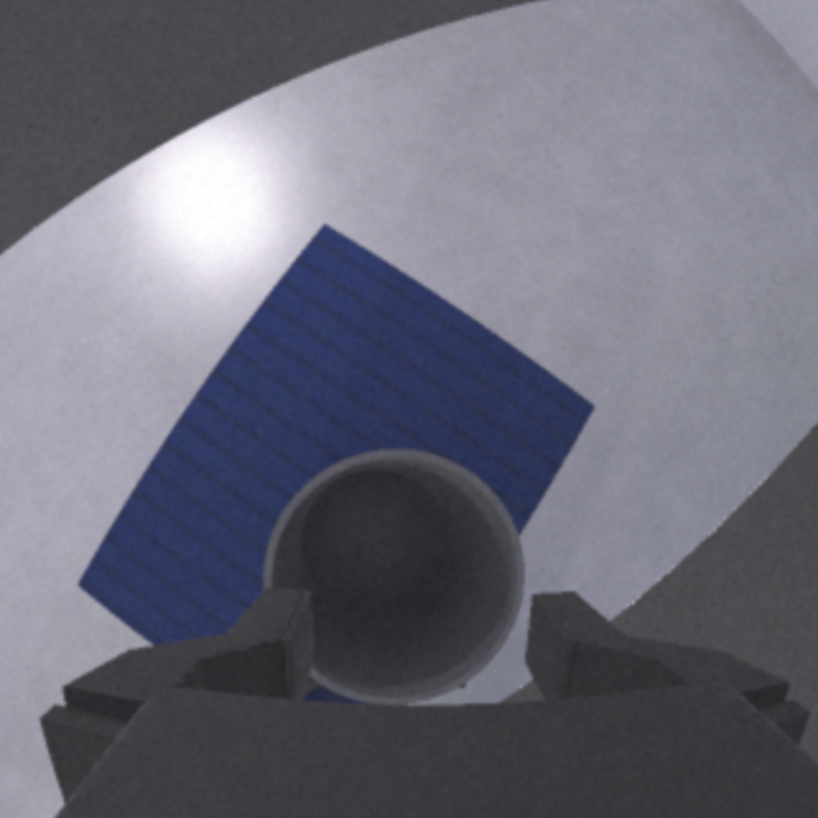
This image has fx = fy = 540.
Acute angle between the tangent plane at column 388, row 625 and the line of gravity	1 deg
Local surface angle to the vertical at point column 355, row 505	90 deg
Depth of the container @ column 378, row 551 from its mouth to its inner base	19.8 centimetres
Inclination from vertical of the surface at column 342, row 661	0 deg
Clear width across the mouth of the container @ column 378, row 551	13.1 centimetres
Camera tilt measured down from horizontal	79 deg
